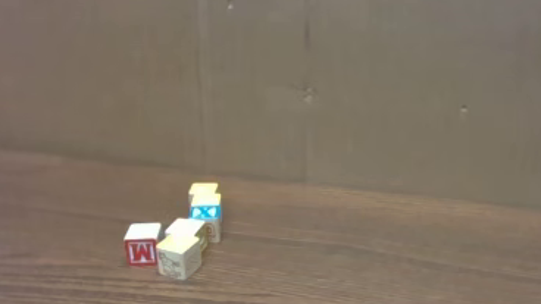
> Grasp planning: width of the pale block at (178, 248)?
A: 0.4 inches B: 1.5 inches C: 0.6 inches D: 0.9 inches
B
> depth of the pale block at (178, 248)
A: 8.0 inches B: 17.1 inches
B
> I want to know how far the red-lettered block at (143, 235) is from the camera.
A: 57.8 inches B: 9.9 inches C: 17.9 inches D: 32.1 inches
C
